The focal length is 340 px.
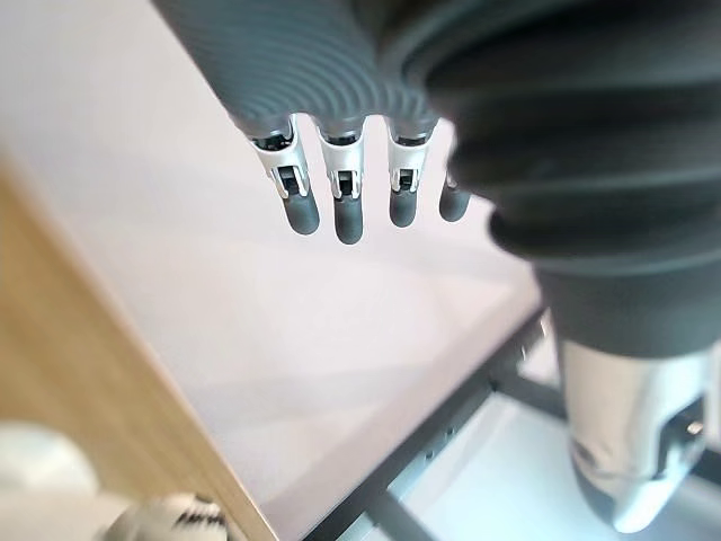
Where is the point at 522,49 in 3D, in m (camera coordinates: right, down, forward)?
(0.020, -0.031, 0.044)

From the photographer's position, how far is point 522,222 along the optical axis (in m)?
0.06

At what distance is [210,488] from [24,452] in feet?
0.22

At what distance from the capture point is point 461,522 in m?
0.32

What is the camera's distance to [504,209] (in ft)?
0.20

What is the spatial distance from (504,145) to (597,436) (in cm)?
8.9

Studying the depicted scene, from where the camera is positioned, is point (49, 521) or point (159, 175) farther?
point (159, 175)

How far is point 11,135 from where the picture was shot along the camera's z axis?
0.413ft

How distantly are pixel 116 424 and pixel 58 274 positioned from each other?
0.183 feet

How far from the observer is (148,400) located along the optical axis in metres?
0.13

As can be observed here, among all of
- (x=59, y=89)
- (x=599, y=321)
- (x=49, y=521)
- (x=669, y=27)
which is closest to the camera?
(x=669, y=27)

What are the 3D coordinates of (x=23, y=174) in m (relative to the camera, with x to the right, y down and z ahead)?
(-0.136, -0.042, 0.129)

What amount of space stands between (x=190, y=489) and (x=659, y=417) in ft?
0.54

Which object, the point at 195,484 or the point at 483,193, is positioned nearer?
the point at 483,193

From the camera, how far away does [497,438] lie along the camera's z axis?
346mm

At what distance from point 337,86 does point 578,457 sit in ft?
0.42

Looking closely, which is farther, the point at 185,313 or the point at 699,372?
the point at 185,313

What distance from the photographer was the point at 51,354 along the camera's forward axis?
10.7 cm

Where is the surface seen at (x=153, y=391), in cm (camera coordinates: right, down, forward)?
(-8.2, 4.2, 12.8)

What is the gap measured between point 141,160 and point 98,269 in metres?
0.05

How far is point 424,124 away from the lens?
9.0 centimetres

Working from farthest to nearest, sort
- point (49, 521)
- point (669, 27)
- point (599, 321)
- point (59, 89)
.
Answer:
1. point (59, 89)
2. point (49, 521)
3. point (599, 321)
4. point (669, 27)

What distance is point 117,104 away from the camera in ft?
0.48
